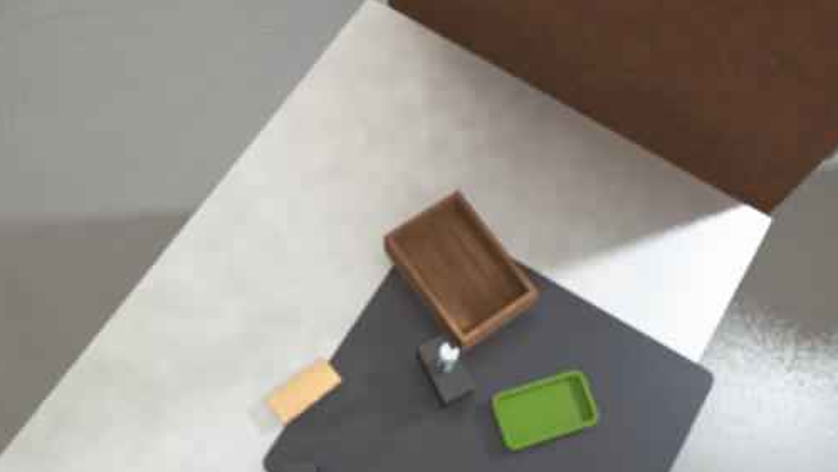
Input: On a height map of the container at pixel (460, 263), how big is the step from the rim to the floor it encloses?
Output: 47 mm
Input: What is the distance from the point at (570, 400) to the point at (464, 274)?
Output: 216 mm
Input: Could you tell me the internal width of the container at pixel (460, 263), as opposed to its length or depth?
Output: 105 mm
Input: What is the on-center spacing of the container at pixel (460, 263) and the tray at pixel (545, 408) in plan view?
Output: 210 mm
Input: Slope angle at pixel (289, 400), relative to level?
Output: 0 degrees
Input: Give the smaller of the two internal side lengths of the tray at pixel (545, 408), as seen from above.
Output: 61 mm
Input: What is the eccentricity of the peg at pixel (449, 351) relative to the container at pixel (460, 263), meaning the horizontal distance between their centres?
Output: 130 mm
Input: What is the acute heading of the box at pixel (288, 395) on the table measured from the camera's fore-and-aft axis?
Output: 47 degrees
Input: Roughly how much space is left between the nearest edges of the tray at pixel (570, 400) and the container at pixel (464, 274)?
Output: 71 mm
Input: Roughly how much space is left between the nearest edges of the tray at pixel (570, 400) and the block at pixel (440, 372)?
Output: 26 mm
